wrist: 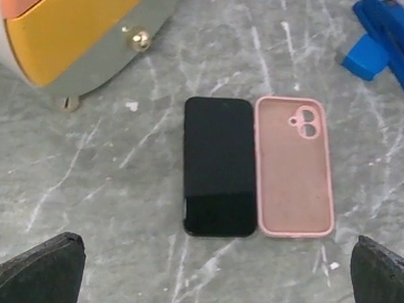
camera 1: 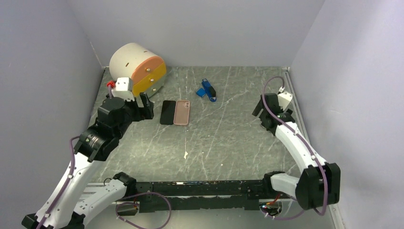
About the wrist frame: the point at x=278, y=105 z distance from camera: 20.4 inches
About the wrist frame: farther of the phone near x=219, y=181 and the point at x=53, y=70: the phone near x=219, y=181
